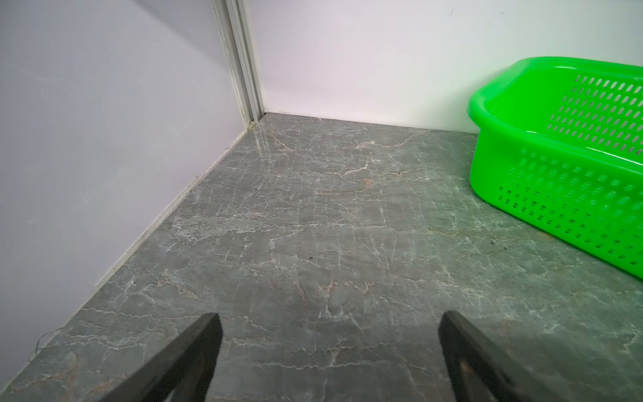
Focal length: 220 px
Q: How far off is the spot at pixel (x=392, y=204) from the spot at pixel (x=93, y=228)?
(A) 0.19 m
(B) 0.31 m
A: B
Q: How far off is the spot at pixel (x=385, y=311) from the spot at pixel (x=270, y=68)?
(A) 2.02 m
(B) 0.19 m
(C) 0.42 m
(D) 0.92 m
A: C
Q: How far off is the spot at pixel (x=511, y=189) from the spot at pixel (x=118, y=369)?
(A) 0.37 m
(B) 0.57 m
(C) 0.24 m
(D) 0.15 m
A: A
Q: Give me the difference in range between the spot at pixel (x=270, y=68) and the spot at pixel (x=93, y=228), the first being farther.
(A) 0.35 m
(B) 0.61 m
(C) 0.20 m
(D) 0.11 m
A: C
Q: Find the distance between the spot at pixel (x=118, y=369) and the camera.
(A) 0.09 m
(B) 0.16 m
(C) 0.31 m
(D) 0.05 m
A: B
